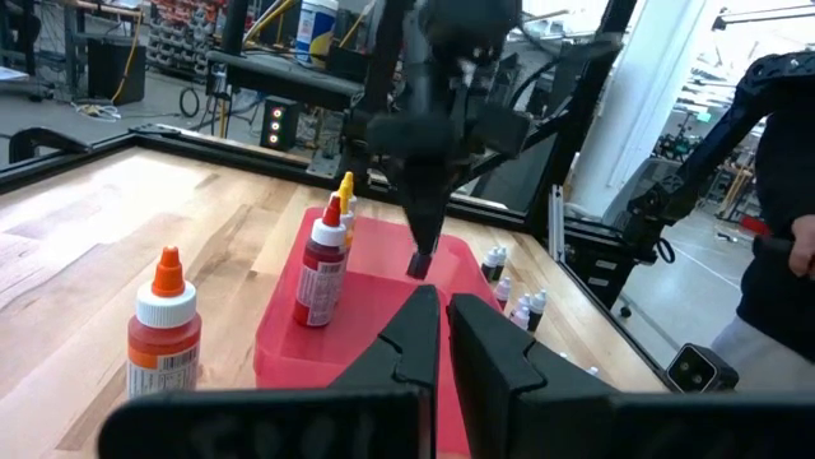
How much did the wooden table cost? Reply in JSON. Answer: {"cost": null, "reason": "The price can't be told from the photo."}
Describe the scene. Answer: A robot workspace with a light wooden tabletop holds a red plastic tray, with squeeze bottles in and around it. A dark robot arm reaches down over the tray, and black gripper fingers are in the foreground. A cluttered workshop is behind, and a person in dark clothing stands at the right.
How far away from the fingertips is the orange bottle near (164, 334)? Answer: 19.4 cm
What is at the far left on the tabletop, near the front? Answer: It is a small squeeze bottle with an orange tip and a white collar.
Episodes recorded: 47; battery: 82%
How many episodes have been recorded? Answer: 47 episodes have been recorded.
